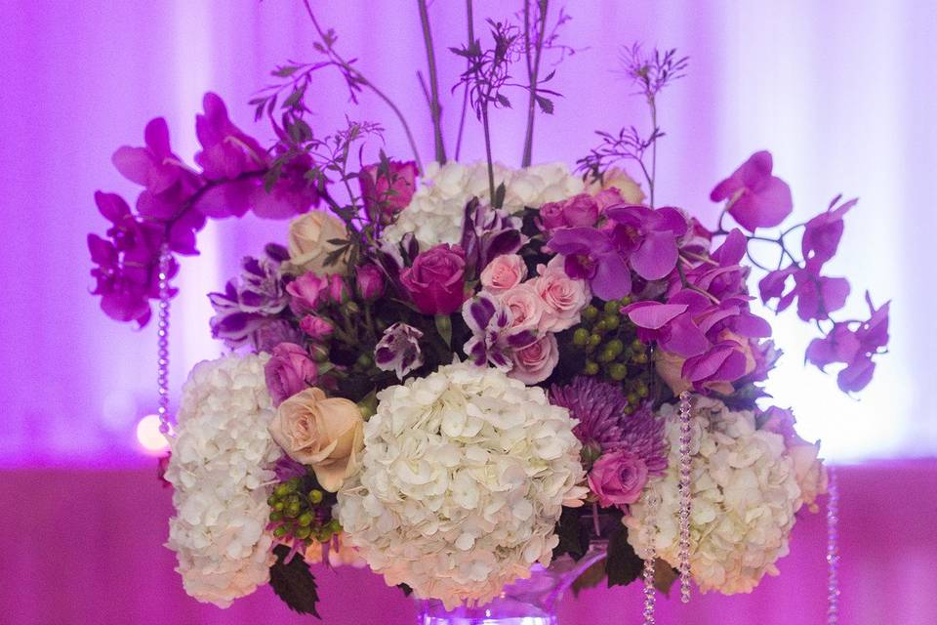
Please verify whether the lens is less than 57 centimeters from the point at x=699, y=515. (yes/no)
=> No.
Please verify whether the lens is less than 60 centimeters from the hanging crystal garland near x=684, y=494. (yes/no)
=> No.
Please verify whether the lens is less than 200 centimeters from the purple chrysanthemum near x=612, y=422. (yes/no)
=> Yes.
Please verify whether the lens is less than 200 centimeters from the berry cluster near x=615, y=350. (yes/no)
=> Yes.
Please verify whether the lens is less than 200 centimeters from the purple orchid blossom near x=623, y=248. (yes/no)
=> Yes.
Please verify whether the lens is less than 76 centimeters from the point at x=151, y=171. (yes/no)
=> No.
